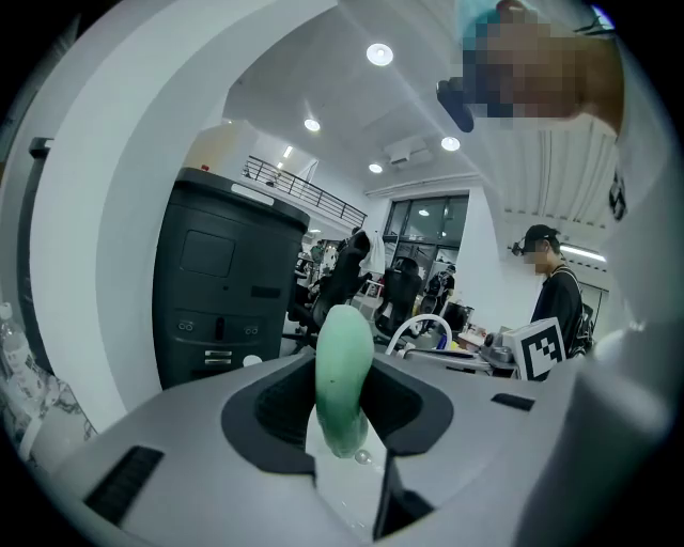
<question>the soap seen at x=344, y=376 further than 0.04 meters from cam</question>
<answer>Yes</answer>
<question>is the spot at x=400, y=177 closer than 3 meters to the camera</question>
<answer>No</answer>
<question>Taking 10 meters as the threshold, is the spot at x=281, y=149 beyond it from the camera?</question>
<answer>No</answer>
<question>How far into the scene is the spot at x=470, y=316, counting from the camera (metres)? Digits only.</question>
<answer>3.17</answer>
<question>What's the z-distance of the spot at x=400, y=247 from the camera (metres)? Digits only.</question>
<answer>6.08</answer>
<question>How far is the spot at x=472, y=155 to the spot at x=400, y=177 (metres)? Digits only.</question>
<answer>2.74</answer>
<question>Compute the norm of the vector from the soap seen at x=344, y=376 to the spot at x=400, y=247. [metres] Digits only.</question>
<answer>6.53</answer>
